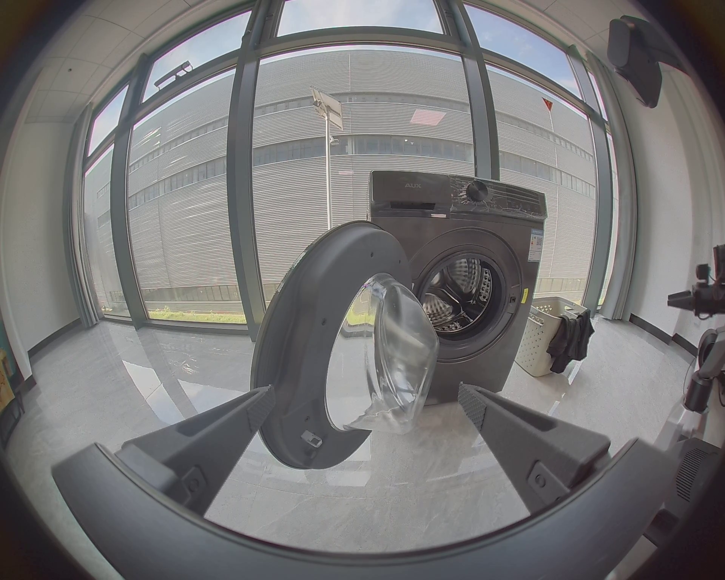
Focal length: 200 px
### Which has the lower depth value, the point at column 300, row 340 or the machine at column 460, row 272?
The point at column 300, row 340

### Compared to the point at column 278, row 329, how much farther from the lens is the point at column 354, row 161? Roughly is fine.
Roughly 32 in

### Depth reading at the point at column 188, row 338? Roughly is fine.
Roughly 45 in

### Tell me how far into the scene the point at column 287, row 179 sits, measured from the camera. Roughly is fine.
Roughly 40 in

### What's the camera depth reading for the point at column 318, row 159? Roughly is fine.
Roughly 39 in

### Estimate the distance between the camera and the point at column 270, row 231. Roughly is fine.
Roughly 44 in

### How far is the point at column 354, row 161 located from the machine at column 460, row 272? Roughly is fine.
Roughly 32 in

